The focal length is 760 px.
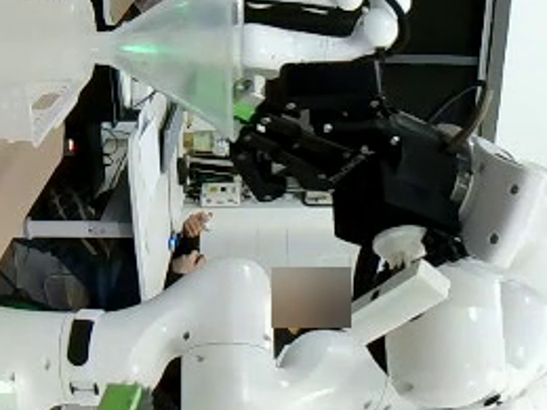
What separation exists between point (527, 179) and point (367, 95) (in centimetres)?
10.9

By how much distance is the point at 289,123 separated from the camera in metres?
0.456

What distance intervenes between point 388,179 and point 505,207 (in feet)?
0.239

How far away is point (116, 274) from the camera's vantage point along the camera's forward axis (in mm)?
2506

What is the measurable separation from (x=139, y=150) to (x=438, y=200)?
1635mm

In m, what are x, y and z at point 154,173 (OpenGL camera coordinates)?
(-0.353, 0.092, -2.232)

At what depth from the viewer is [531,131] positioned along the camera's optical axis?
5.047 meters

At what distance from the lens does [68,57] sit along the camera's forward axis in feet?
1.315

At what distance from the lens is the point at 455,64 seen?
525.7 centimetres

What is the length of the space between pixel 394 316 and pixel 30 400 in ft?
1.938

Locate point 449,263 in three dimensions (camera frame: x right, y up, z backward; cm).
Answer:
(10.8, -3.7, -46.1)

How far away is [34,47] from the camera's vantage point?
0.397 metres

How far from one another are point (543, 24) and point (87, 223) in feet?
11.723

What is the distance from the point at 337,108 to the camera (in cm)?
44.8

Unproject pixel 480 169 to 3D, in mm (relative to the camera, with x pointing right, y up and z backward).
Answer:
(129, 22, -461)

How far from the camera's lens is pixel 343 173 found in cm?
47.3

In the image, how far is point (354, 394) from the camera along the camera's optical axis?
871 millimetres
